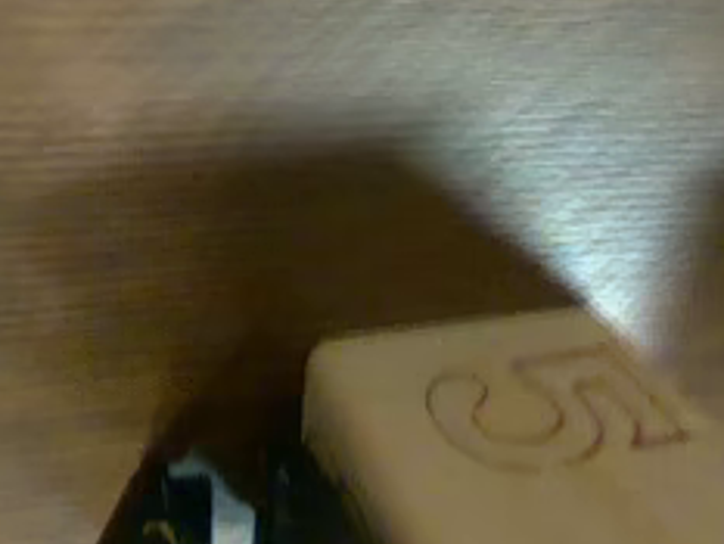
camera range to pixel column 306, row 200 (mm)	87
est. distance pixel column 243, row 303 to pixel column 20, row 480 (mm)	27
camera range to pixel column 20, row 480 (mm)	91
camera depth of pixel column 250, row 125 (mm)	82
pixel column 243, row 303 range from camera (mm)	90
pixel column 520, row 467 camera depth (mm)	86
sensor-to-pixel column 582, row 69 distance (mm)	90
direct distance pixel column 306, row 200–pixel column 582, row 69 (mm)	26
